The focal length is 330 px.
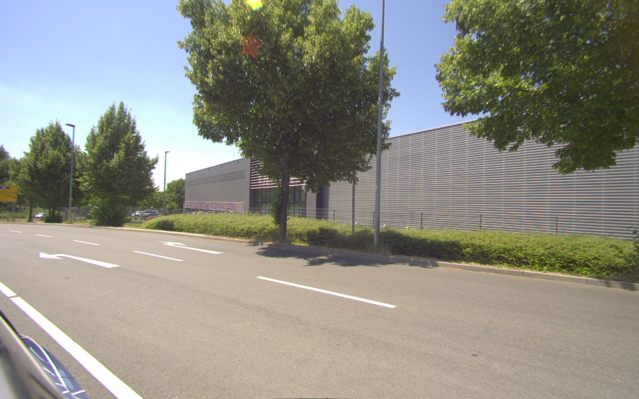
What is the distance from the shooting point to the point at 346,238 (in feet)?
49.5

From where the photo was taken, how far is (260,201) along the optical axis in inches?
1982

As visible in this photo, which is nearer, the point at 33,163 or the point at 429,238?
the point at 429,238

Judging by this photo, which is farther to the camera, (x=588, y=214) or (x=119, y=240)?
(x=588, y=214)

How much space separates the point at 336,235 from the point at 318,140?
5858mm

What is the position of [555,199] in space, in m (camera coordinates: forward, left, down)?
(18.64, -13.53, 0.06)

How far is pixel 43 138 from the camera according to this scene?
1342 inches

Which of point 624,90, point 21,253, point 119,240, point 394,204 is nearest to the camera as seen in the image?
point 624,90

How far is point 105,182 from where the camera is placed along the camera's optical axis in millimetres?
23010

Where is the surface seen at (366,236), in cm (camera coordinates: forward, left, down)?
(1481, -233, 164)

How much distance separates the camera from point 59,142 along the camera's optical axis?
33.9m

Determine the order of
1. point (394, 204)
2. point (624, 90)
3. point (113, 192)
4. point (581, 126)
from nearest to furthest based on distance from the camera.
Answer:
point (624, 90) < point (581, 126) < point (113, 192) < point (394, 204)

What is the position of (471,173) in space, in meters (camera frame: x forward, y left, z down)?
(22.77, -10.77, -1.64)

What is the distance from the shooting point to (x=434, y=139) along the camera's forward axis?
83.6 ft

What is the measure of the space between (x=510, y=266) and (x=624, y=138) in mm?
4496

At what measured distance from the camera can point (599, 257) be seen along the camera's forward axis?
936 centimetres

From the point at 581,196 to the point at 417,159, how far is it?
11.2 m

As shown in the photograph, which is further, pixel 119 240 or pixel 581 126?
pixel 119 240

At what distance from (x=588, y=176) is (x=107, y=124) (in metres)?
30.5

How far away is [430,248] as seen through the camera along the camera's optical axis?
12353 millimetres

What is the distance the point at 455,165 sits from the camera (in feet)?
78.4

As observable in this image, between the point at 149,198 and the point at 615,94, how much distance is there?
2720 cm

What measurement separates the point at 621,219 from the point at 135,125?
3037cm
